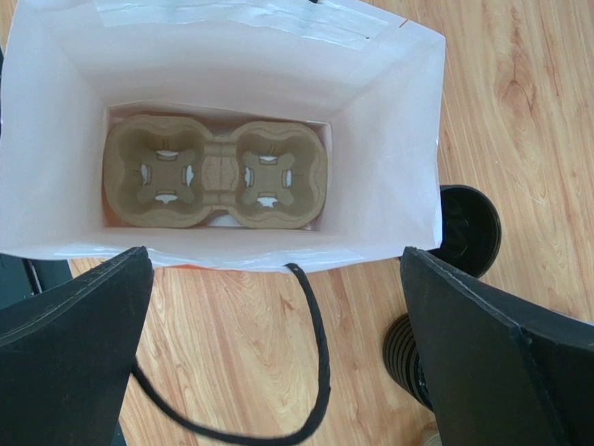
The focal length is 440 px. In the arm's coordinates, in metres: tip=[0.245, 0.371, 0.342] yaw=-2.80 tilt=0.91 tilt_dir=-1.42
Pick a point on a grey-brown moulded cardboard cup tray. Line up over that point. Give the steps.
Grey-brown moulded cardboard cup tray: at (185, 173)
Going straight down, the gripper lands at: (209, 225)
Offset right in the picture: about -0.025 m
Offset up in the picture: about 0.055 m
Picture right, in the arm's axes = (cos(yaw), sin(yaw)) = (cos(-2.80), sin(-2.80)) = (-0.942, -0.335)
Picture up, in the arm's axes = (-sin(yaw), cos(yaw)) = (0.335, -0.942)
Move = offset right * picture right + offset up * picture up = -0.025 * (-0.942, -0.335) + 0.055 * (0.335, -0.942) = (0.042, -0.043) m
Goal = tip + move = (0.245, 0.371) + (0.042, -0.043) = (0.287, 0.328) m
Length of the move = sqrt(0.042^2 + (-0.043)^2) = 0.060 m
Lined up to begin with (within 0.02 m)? 0.060 >= 0.02, so no
